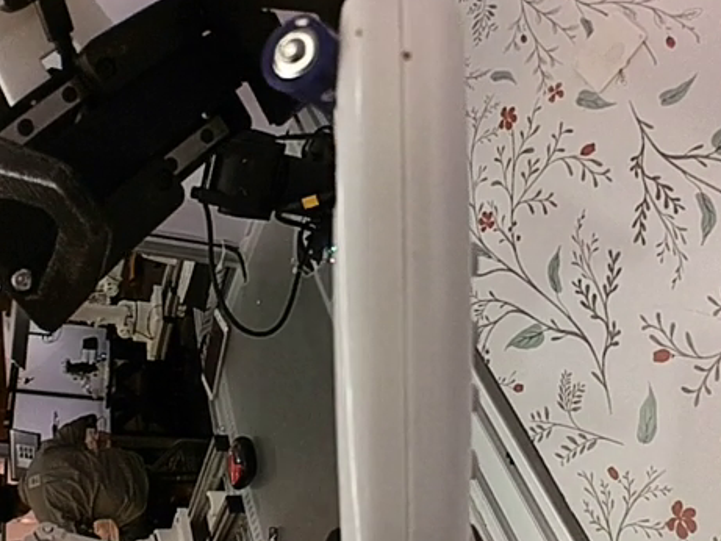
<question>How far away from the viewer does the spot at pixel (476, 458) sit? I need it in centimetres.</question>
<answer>34.7 cm</answer>
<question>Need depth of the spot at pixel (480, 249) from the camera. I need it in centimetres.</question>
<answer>37.5 cm</answer>
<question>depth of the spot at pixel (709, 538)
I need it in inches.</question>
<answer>7.7 in</answer>
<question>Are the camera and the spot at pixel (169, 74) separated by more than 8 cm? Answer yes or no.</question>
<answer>yes</answer>
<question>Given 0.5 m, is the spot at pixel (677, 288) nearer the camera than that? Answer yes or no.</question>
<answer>yes</answer>
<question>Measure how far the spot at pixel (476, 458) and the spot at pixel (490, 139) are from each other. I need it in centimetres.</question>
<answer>23.0 cm</answer>
